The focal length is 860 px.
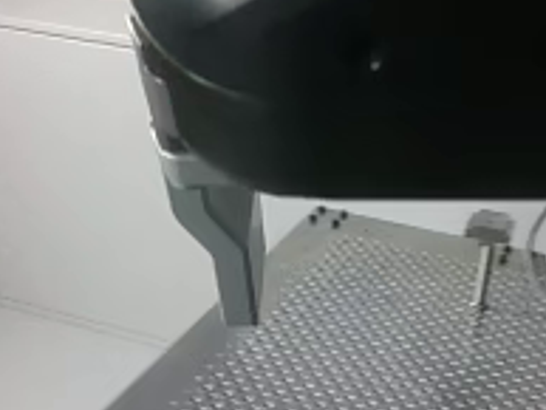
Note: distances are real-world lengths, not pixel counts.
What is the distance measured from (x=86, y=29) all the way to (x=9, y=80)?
232 millimetres

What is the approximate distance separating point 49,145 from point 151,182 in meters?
0.250

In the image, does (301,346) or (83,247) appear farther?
(83,247)

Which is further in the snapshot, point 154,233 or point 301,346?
point 154,233

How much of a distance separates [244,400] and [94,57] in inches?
45.67

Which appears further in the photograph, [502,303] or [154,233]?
[154,233]

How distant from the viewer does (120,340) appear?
6.693ft

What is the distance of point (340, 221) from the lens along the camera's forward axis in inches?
42.13

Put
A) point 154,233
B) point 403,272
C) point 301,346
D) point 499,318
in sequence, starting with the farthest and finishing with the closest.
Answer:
point 154,233 → point 403,272 → point 499,318 → point 301,346

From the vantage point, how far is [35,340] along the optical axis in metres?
2.031

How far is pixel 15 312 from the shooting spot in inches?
84.37

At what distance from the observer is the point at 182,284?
189.8cm

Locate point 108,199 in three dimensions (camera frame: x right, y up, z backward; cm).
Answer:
(-35.0, 1.0, -188.8)

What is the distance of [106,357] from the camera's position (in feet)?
6.478

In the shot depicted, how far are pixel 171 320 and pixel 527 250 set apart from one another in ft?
3.709

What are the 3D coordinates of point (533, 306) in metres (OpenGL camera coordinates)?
(0.277, -0.108, -0.893)

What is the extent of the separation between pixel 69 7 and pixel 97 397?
2.742ft

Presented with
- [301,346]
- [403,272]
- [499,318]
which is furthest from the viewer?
[403,272]

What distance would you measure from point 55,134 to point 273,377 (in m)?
1.233

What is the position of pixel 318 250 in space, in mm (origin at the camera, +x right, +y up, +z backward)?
(53, -53, -999)

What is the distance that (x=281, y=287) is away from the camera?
3.015 feet

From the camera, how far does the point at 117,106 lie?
178.0cm

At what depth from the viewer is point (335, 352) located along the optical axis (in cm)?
80.9
